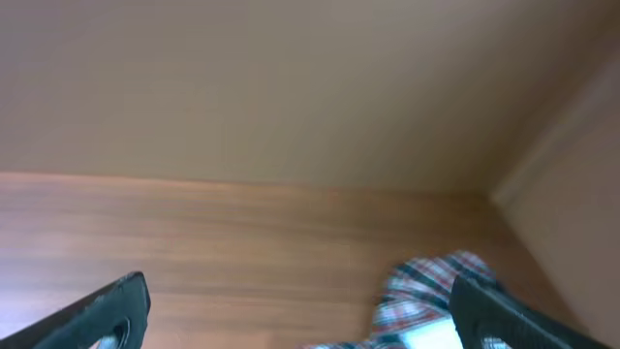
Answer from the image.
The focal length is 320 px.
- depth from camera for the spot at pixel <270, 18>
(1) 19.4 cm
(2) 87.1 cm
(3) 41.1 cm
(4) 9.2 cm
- 3
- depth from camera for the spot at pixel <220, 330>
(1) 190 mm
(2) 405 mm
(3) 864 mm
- 2
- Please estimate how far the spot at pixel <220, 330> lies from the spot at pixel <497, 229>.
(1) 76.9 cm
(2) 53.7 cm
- 2
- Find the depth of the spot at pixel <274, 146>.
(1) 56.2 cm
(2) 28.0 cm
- 1
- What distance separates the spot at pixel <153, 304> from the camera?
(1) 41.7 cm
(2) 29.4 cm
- 1
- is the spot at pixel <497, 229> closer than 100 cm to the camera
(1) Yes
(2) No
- 1
